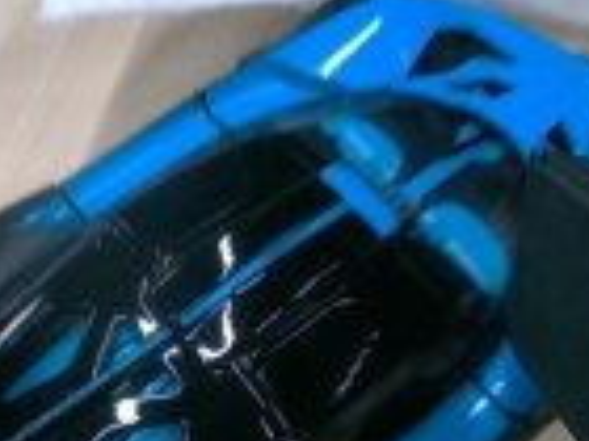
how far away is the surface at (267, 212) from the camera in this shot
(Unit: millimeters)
116
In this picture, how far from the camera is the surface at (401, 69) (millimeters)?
145
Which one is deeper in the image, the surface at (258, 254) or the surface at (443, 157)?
surface at (443, 157)
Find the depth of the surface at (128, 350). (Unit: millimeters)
103
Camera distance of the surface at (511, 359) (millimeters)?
121
